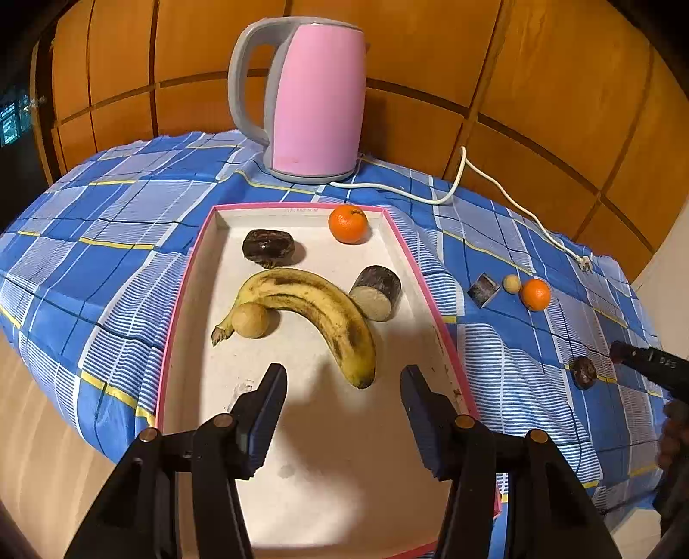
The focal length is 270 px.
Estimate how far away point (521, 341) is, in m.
0.233
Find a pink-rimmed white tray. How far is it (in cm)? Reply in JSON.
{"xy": [343, 484], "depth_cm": 12.9}
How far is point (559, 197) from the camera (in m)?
0.413
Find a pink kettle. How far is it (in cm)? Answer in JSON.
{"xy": [309, 136], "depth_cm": 29.2}
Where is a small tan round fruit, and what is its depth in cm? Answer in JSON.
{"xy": [249, 317], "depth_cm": 16.9}
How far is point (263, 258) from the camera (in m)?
0.209
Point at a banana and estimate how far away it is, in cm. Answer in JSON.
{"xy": [307, 293], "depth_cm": 18.6}
